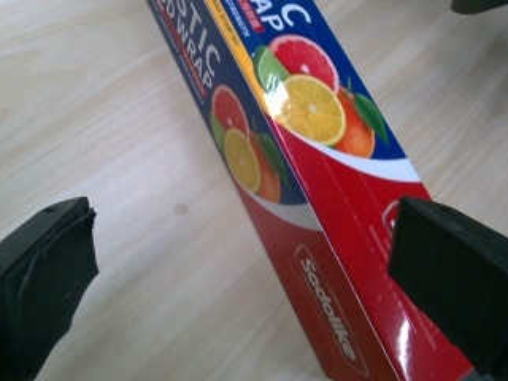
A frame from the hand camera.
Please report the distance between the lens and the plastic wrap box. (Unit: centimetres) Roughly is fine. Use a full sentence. In camera coordinates, the plastic wrap box has a depth of 13 centimeters.
